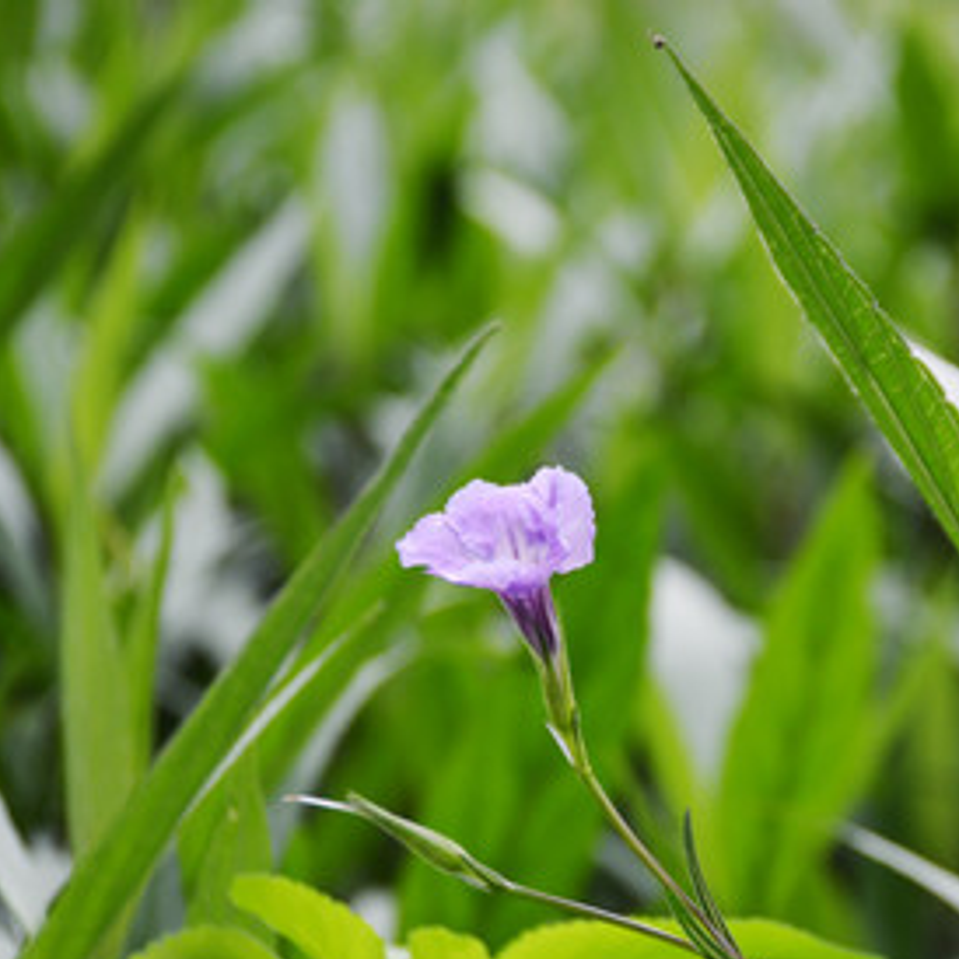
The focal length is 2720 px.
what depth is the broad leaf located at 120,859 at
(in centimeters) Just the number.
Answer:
42.6
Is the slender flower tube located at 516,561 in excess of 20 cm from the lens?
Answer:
yes
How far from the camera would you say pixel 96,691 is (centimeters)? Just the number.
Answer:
54.8
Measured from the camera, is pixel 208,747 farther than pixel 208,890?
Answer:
no
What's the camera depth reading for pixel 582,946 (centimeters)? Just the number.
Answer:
47.5
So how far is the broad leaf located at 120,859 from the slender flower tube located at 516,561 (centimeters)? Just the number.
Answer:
7.8
